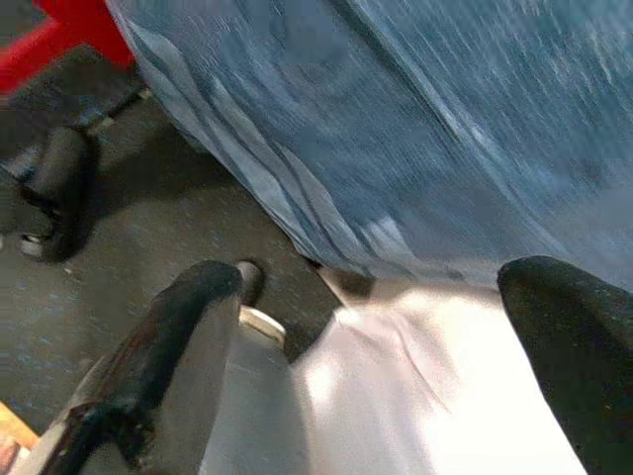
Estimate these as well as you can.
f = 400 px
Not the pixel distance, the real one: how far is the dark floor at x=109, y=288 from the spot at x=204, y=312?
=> 0.616 meters.
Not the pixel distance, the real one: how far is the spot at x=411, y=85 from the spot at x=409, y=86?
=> 0.001 meters.
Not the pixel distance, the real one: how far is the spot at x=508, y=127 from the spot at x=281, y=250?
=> 0.530 meters.
